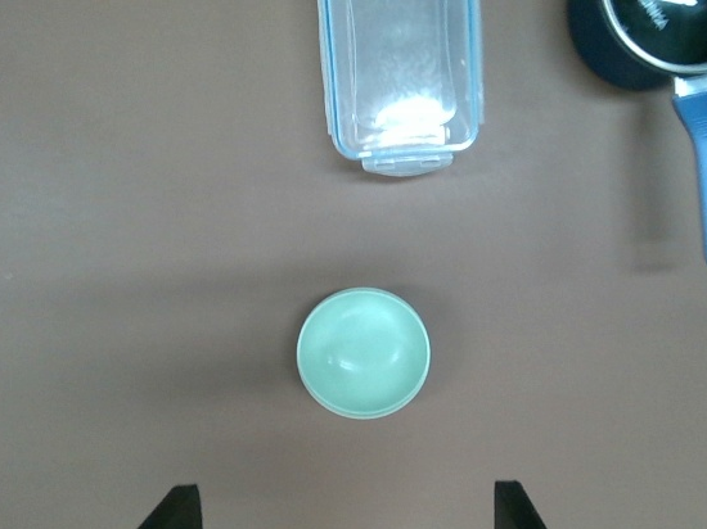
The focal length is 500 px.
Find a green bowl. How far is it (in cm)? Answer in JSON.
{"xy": [361, 340], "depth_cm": 54.2}
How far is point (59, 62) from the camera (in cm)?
49.0
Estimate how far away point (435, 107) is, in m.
0.445
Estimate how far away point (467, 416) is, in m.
0.565
